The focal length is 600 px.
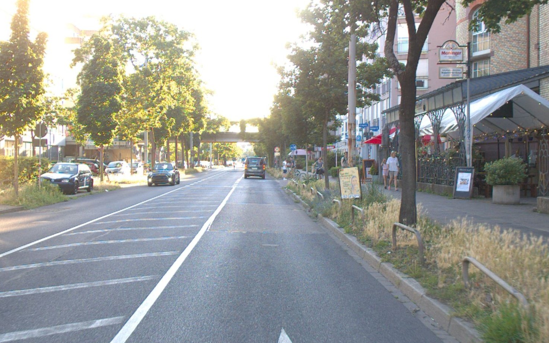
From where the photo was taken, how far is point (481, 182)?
20.9m

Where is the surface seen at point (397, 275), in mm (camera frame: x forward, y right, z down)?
(7975, 1612, 1308)

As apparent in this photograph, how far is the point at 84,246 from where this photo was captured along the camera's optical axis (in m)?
10.7

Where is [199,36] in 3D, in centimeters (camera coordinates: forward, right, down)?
(5224, -652, -1116)

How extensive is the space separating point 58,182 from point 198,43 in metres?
26.8

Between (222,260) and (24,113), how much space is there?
17.2 m

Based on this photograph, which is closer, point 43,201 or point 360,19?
point 360,19

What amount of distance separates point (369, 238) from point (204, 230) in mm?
4150

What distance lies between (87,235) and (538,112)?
1634 centimetres

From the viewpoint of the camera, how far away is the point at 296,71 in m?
24.3

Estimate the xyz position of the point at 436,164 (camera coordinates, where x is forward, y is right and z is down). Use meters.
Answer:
(23.11, 6.21, -0.24)

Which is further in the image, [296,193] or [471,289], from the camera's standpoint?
[296,193]

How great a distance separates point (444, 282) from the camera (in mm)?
6953

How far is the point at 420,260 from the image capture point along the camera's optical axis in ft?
26.7

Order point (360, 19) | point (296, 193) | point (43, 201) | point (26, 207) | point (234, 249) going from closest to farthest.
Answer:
point (234, 249)
point (360, 19)
point (26, 207)
point (43, 201)
point (296, 193)

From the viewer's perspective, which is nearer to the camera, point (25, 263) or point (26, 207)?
point (25, 263)

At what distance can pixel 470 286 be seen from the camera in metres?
6.48

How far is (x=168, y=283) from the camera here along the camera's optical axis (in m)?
7.71

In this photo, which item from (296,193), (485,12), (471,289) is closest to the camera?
(471,289)

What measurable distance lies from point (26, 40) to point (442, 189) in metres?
16.6

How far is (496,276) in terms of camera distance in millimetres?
6479

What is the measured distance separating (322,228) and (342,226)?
0.88 m

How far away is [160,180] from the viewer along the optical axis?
38.5m
